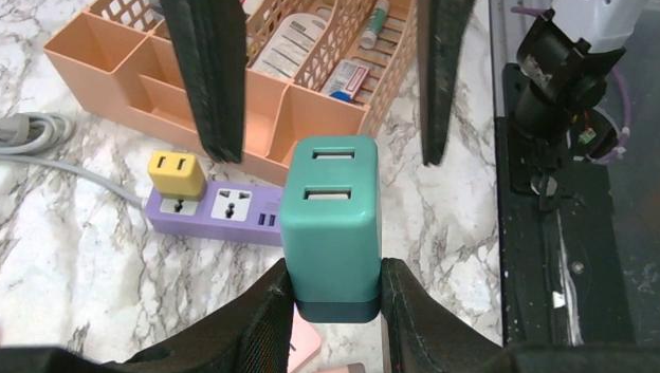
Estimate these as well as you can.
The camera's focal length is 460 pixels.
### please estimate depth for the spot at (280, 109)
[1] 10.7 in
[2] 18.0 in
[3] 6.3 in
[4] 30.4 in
2

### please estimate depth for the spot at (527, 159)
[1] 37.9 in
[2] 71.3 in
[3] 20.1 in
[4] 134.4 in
3

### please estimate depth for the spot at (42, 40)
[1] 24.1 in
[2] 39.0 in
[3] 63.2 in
1

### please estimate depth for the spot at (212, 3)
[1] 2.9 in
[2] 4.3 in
2

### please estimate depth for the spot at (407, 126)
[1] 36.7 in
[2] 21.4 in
2

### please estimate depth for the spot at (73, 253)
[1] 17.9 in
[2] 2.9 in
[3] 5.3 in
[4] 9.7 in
1

